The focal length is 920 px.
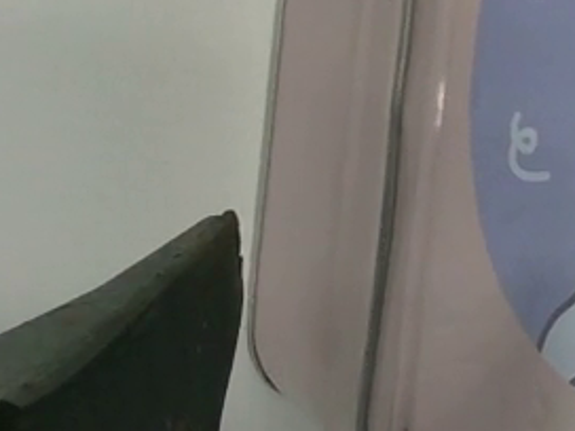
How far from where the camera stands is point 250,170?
0.222 meters

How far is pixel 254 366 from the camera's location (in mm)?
233

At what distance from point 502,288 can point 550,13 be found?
0.181 feet

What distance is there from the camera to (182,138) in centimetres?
21.4

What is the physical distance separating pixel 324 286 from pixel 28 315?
6.6 centimetres

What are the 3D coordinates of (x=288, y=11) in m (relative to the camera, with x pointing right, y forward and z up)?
(0.001, 0.211, 0.047)

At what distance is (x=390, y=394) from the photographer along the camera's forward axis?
6.72 inches

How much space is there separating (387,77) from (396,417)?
63 millimetres

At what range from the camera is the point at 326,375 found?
0.611 feet

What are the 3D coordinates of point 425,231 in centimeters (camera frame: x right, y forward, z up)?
(2.6, 16.7, -0.3)

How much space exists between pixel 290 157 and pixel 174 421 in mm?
98

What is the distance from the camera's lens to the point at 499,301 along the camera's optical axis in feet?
0.580

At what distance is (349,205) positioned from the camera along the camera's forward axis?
179mm

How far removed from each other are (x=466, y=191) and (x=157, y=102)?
77 mm

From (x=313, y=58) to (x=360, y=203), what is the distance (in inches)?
1.53

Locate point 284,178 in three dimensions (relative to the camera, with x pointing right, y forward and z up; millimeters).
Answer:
(0, 209, 9)

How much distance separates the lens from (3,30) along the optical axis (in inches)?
7.71

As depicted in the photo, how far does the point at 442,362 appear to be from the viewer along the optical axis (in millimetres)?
174
